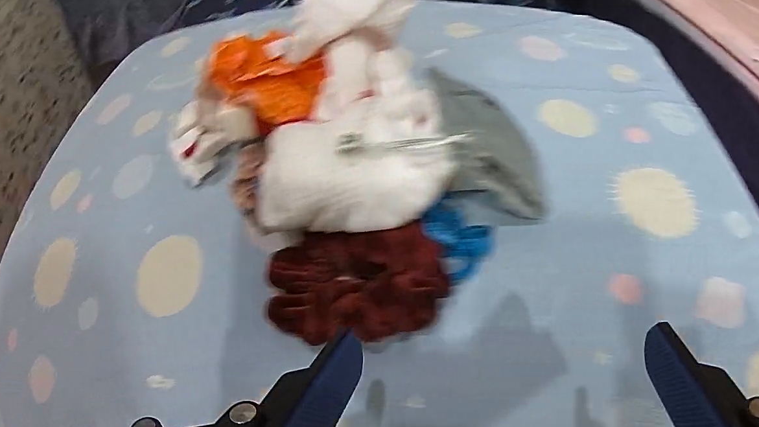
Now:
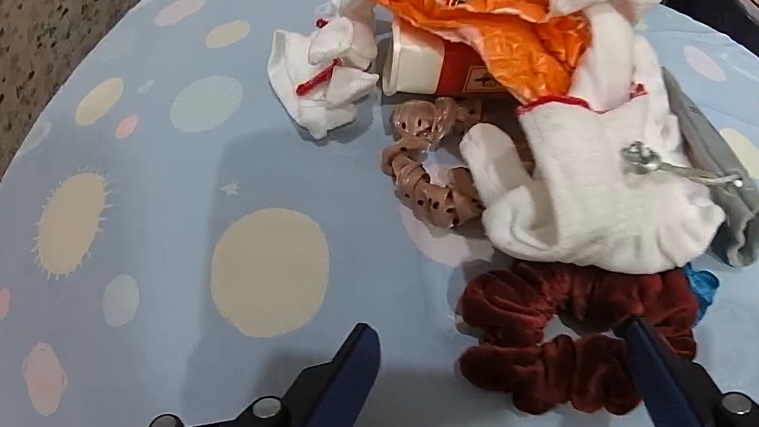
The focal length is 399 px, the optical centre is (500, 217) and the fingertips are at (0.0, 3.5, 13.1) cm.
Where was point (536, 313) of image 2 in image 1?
[307, 270]
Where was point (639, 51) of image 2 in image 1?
[377, 65]
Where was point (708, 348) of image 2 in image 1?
[486, 293]
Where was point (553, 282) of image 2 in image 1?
[326, 248]
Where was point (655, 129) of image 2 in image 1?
[384, 119]
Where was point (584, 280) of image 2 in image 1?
[340, 243]
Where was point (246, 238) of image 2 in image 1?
[156, 258]
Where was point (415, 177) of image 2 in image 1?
[243, 197]
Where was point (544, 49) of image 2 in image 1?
[300, 88]
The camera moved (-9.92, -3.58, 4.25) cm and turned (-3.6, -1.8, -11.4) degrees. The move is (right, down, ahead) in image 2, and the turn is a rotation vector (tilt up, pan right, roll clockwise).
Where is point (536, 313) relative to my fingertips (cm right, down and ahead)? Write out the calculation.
Same point in image 1: (307, 270)
Lens distortion: too large to triangulate
Depth ≈ 13.1 cm
Right of the camera = (x - centre x) · depth / focal length = (536 - 500) · 13.1 / 399 = 1.2 cm
Down from the camera = (y - centre y) · depth / focal length = (313 - 217) · 13.1 / 399 = 3.2 cm
From the fingertips = (right, down, depth) - fingertips = (1.2, 3.2, 13.1) - (0.0, 3.5, 13.1) = (1.2, -0.3, 0.0) cm
Between the fingers? yes
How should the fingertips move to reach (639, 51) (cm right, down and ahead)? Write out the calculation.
Same point in image 1: (377, 65)
Lens distortion: too large to triangulate
Depth ≈ 15.2 cm
Right of the camera ≈ 5.9 cm
Down from the camera ≈ -7.1 cm
From the fingertips = (right, down, depth) - fingertips = (5.9, -7.1, 15.2) - (0.0, 3.5, 13.1) = (5.9, -10.6, 2.1) cm
Between the fingers? no
